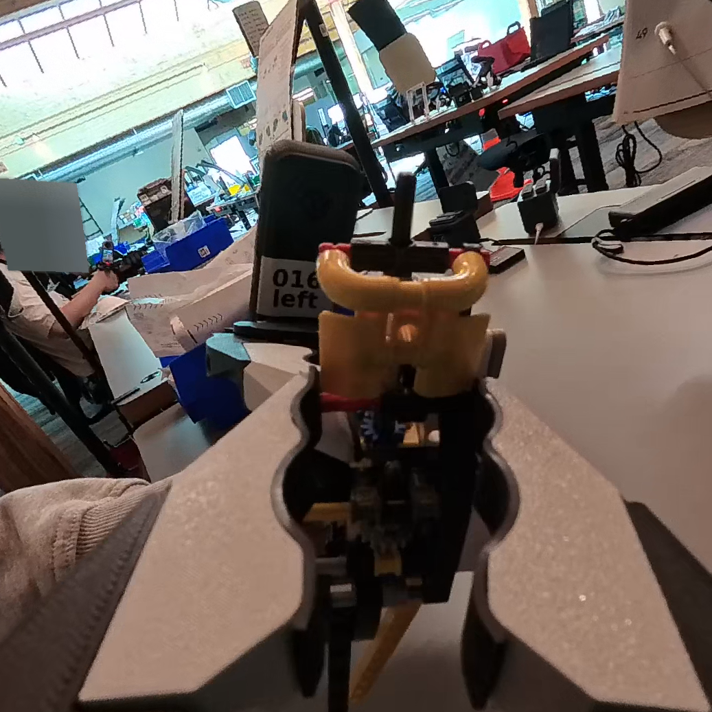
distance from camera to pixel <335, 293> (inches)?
about 5.0 inches
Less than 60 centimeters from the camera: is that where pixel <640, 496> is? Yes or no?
yes
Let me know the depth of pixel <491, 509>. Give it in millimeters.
about 102 millimeters
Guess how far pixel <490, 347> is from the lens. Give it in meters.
about 0.139 meters
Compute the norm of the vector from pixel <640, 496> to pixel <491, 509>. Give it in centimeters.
about 24.5 centimeters
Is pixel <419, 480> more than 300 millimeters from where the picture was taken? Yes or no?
no
